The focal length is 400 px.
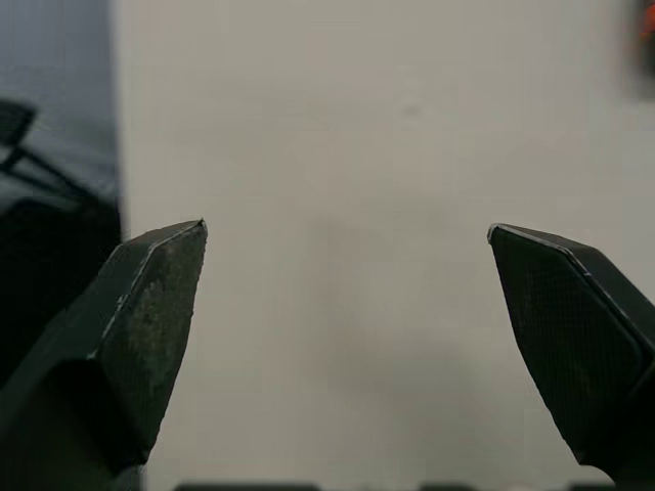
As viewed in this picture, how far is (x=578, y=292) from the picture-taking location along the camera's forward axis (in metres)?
0.07

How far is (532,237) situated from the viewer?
0.08 metres

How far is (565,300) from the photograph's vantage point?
0.07 m

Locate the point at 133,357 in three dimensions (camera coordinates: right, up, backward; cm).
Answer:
(-3.0, -1.8, -6.2)

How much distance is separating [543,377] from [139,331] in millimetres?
73

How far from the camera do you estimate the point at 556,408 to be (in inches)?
2.84

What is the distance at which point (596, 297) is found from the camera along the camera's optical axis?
63mm

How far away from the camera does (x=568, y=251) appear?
0.235 ft

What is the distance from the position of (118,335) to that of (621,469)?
7.7 centimetres

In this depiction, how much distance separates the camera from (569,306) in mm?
69

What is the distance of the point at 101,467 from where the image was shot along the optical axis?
2.38 inches

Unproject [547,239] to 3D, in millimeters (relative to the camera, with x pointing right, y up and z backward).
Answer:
(43, 1, -78)

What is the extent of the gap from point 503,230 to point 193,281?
0.07 meters

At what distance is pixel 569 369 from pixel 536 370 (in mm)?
10

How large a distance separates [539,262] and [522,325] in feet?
0.05

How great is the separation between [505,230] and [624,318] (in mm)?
39

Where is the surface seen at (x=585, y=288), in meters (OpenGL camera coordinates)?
(0.042, -0.007, -0.065)

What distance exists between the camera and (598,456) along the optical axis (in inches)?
2.50
